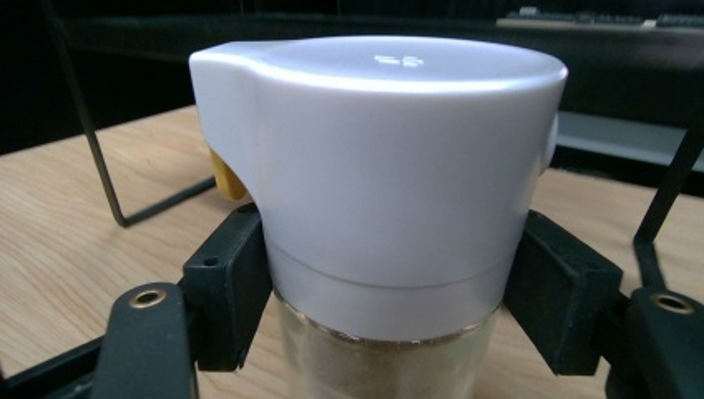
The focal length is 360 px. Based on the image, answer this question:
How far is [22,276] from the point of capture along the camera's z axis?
240 millimetres

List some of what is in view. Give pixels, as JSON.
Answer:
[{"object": "lid", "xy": [374, 167]}]

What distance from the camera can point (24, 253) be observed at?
261mm
